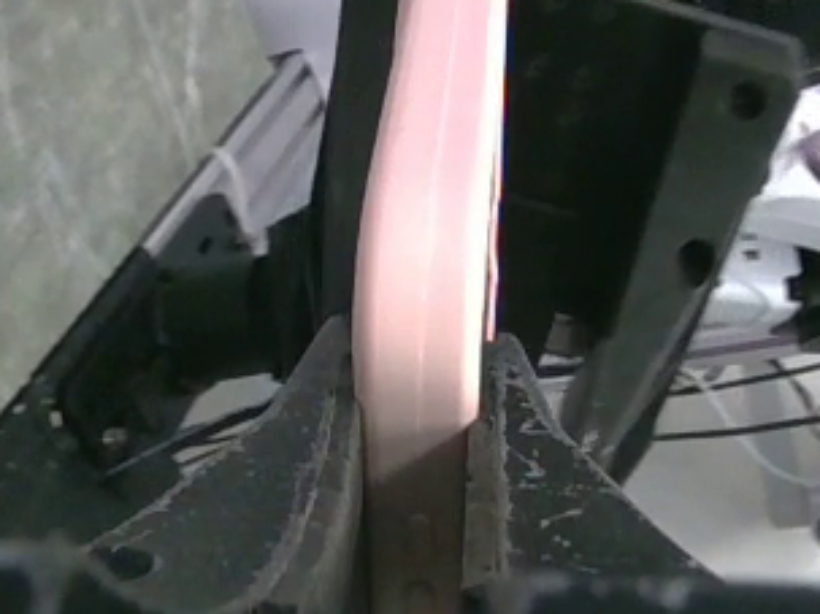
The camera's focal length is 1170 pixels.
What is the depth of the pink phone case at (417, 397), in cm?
10.6
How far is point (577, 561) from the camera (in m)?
0.08
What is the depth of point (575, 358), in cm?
26.9
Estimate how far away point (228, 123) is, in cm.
74.5
